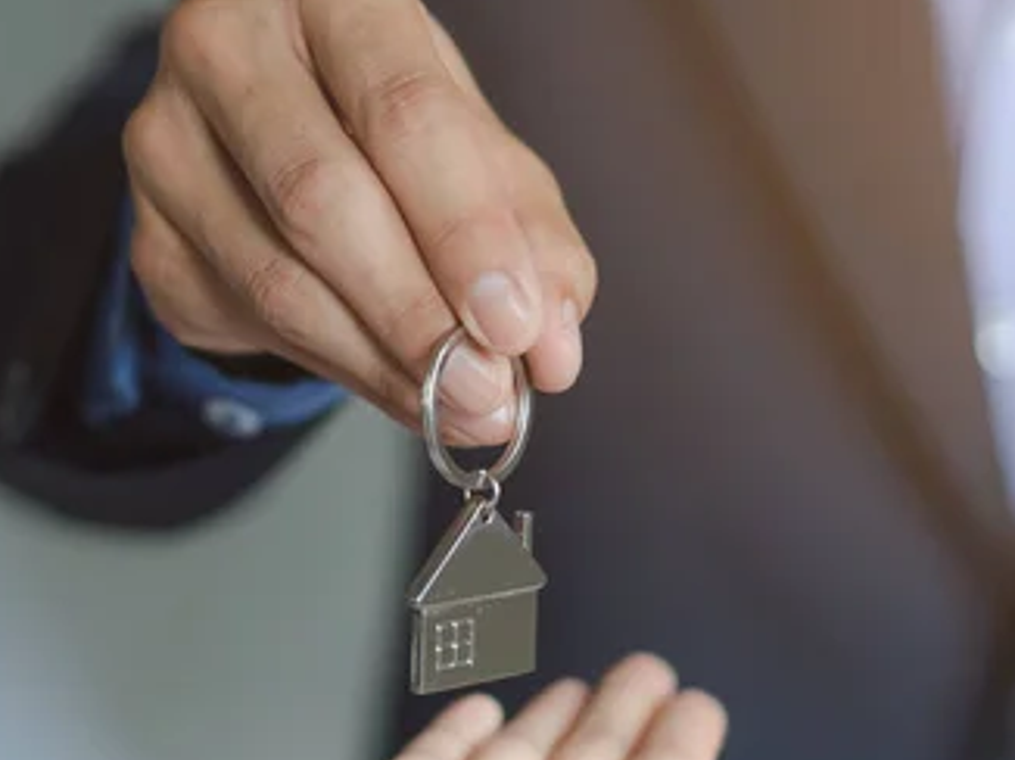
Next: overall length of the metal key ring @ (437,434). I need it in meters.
approx. 0.029 m
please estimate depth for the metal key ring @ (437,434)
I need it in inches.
approx. 18.1 in
